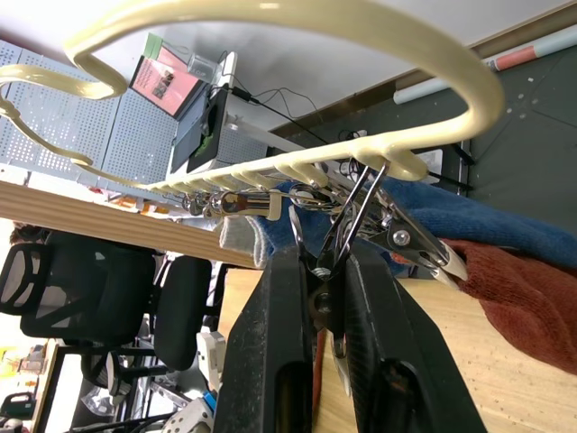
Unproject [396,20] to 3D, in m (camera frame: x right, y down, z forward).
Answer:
(0.019, -0.034, 0.061)

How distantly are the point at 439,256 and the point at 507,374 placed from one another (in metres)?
0.247

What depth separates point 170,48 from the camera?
119.2cm

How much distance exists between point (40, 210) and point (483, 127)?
0.523 m

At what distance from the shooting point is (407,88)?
3.963 feet

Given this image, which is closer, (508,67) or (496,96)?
(496,96)

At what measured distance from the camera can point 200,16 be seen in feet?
0.259

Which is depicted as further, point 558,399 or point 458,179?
point 458,179

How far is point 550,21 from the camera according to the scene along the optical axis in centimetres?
91.2

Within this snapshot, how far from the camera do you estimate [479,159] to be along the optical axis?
3.261 ft

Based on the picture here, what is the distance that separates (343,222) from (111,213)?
0.486 metres

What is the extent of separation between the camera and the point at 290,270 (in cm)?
7.9

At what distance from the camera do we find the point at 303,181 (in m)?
0.100

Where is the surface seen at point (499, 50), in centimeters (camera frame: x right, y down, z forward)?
(61.8, -47.6, 101.3)

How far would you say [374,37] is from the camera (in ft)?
0.205

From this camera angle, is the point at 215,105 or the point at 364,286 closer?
the point at 364,286

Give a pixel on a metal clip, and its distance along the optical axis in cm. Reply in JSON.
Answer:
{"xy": [338, 234], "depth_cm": 9.3}

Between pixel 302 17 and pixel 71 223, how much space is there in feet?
1.654
